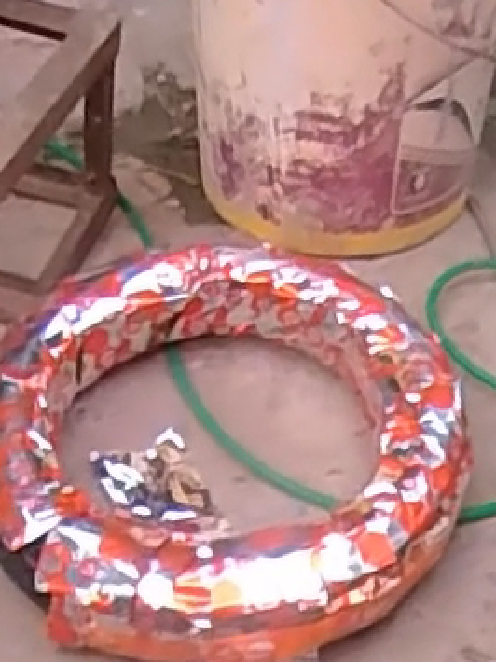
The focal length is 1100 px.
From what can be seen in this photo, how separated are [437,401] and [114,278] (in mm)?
277

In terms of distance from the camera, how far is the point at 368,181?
0.985 m

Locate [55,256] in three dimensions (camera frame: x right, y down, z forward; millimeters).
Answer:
(-185, -72, 1054)

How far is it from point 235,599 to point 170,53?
782 mm

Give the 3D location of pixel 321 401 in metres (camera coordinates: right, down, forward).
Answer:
(0.061, 0.058, 0.913)

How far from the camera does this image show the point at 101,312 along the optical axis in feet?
2.858

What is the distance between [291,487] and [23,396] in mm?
215

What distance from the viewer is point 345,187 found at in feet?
3.245

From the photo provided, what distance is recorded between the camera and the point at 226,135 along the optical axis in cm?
100.8

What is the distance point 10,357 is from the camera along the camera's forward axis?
84.6 centimetres

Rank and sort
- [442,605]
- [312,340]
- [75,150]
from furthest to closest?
1. [75,150]
2. [312,340]
3. [442,605]

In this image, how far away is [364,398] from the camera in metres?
0.866

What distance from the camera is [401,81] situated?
91.0 cm

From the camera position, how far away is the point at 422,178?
1.006 meters

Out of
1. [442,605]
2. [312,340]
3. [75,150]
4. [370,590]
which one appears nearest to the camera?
[370,590]

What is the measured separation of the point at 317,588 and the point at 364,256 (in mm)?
425

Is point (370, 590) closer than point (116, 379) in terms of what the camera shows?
Yes

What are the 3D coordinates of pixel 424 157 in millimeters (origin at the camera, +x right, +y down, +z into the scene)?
(159, -157, 988)

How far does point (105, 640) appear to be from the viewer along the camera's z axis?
702mm

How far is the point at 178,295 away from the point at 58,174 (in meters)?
0.260

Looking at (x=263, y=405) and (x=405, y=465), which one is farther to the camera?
(x=263, y=405)

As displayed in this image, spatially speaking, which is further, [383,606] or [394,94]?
[394,94]
